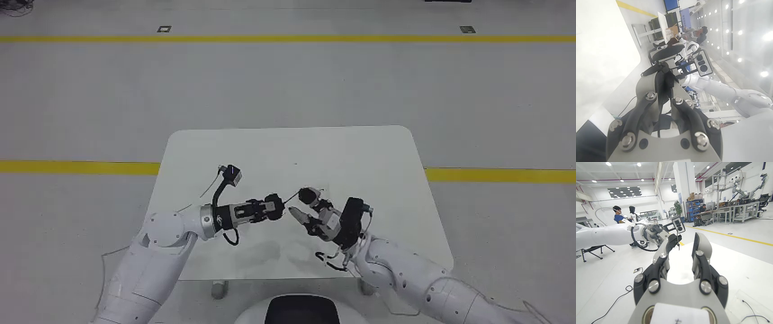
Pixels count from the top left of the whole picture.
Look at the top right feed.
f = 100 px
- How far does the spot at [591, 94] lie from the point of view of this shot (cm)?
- 29.7 centimetres
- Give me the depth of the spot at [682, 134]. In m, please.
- 0.070 metres
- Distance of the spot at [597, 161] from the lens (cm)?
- 51.6 centimetres
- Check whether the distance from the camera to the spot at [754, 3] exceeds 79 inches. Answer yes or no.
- yes
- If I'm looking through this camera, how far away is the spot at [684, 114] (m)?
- 0.082 metres
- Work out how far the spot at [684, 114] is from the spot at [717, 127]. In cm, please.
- 2.4 centimetres
